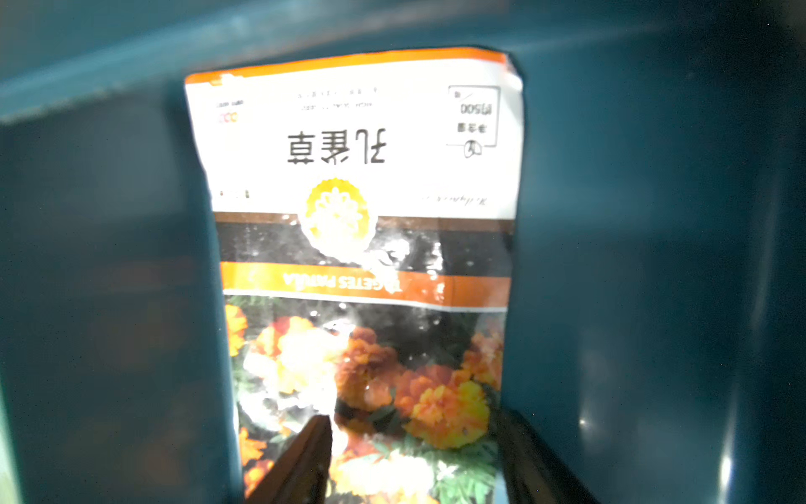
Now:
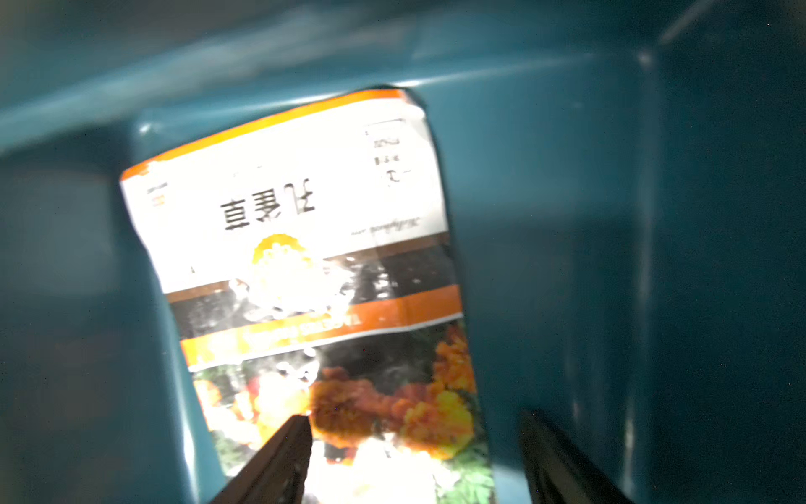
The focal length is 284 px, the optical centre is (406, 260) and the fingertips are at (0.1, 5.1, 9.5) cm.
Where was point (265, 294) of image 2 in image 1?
[313, 236]
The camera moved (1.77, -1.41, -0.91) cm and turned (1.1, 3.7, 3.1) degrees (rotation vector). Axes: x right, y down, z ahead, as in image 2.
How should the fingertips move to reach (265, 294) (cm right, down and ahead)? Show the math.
Same point in image 1: (313, 236)
Lens distortion: small, but non-square pixels can throw off triangulation
Depth by eye ≈ 9.6 cm
Right of the camera = (x - centre x) × depth / focal length = (265 - 406) × 9.6 / 284 = -4.8 cm
Down from the camera = (y - centre y) × depth / focal length = (294 - 260) × 9.6 / 284 = 1.1 cm
Offset = (right, down, depth) - fingertips = (-4.8, 1.1, 9.6) - (0.1, 5.1, 9.5) = (-4.9, -4.0, 0.1) cm
If I closed now, would that point be between the fingertips? no
